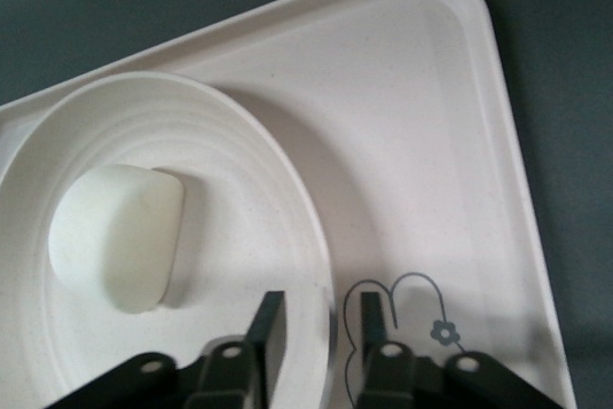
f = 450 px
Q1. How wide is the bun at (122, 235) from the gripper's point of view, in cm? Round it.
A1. about 5 centimeters

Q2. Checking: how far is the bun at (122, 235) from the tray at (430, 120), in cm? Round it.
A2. about 13 centimeters

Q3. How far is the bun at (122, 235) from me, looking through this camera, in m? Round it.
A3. about 0.17 meters

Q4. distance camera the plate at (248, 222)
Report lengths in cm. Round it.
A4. about 19 centimeters

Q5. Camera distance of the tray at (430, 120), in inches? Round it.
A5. about 7 inches

